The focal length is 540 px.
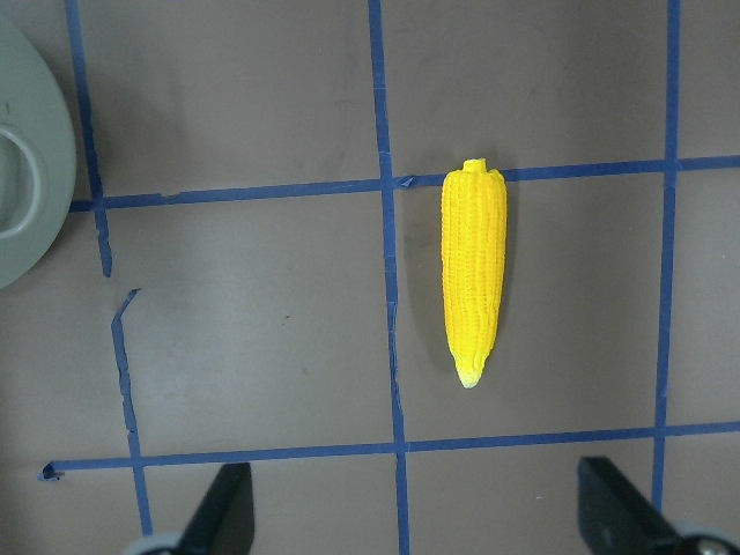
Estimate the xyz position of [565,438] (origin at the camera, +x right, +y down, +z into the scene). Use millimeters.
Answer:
(180, 147, 495)

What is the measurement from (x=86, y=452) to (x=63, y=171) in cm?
26.4

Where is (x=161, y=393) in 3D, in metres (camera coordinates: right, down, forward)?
(-0.191, 0.104, 0.488)

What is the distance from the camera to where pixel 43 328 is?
0.48m

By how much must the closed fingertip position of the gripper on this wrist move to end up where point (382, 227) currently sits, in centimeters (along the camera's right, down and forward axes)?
(-0.3, -10.2, 29.8)

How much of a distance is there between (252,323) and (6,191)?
0.21 m

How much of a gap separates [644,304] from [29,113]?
512 millimetres

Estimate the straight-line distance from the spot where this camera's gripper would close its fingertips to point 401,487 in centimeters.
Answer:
37.1

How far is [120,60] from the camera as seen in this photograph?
43.4 centimetres

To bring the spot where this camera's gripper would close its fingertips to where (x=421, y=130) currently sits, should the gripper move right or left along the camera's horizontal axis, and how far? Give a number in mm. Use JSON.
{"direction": "right", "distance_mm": 29}

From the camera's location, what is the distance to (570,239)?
460 mm

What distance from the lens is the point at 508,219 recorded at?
45.7 centimetres

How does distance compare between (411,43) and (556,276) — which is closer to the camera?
(411,43)

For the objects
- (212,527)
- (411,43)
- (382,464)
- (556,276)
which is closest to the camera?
(212,527)

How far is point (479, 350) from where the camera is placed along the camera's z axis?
44.0 centimetres

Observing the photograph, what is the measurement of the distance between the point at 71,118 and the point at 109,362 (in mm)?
212

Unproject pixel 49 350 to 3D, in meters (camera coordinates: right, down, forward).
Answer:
(-0.290, 0.064, 0.481)

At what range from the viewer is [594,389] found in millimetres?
486

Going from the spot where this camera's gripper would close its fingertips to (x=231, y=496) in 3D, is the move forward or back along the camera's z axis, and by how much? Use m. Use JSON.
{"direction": "back", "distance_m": 0.034}

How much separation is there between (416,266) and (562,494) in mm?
260

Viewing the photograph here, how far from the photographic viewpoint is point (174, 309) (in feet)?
1.55

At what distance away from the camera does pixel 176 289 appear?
47.0 cm

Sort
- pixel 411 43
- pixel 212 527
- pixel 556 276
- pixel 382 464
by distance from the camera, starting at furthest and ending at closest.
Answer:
pixel 382 464
pixel 556 276
pixel 411 43
pixel 212 527

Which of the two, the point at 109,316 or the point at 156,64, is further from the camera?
the point at 109,316

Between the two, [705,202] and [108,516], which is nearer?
[705,202]

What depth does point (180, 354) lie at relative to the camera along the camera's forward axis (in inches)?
18.95

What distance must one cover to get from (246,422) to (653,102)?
1.465 ft
